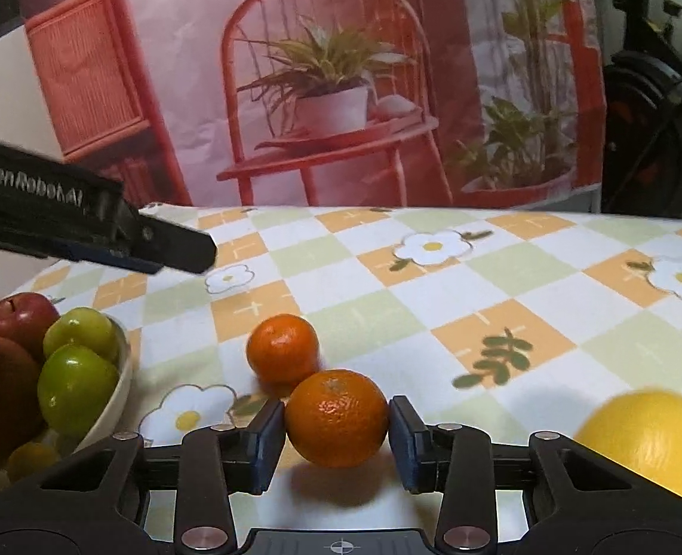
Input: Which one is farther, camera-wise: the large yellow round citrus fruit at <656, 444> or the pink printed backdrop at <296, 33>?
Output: the pink printed backdrop
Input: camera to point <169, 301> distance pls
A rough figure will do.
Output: 33 cm
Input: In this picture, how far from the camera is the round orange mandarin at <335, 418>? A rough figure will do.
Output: 13 cm
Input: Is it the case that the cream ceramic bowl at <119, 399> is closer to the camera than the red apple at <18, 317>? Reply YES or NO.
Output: YES
